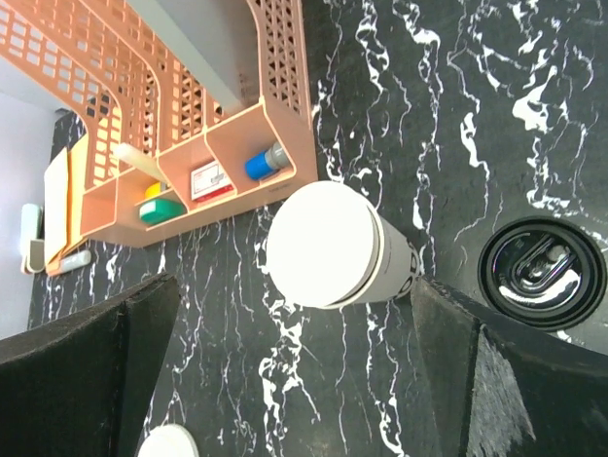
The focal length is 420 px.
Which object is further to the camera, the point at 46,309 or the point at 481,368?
the point at 46,309

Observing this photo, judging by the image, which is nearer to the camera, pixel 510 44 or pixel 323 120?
pixel 510 44

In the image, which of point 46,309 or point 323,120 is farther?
point 46,309

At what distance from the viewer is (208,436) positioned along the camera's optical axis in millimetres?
482

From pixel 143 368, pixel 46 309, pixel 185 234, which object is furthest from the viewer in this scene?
pixel 46 309

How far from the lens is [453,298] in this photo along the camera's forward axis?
116 mm

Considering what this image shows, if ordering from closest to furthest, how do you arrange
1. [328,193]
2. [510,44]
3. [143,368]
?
1. [143,368]
2. [328,193]
3. [510,44]

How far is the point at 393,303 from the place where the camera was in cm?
38.8

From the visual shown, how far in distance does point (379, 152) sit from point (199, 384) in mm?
341

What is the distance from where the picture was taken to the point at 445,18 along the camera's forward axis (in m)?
0.419

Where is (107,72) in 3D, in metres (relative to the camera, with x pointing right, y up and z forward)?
(-0.270, 0.214, 0.585)

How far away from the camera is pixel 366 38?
471 millimetres

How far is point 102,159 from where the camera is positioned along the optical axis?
655mm

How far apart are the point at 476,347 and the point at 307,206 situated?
0.222 m

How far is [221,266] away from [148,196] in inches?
5.40

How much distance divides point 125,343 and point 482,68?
39.0cm

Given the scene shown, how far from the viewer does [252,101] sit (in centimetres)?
44.2

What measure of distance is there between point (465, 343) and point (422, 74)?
1.241ft

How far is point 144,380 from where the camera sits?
4.84 inches

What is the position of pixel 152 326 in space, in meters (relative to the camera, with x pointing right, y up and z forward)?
(-0.046, -0.030, 0.130)

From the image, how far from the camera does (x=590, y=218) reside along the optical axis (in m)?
0.312

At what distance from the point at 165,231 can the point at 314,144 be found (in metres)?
0.237

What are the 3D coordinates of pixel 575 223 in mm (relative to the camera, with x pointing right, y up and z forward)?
(208, 4, 316)
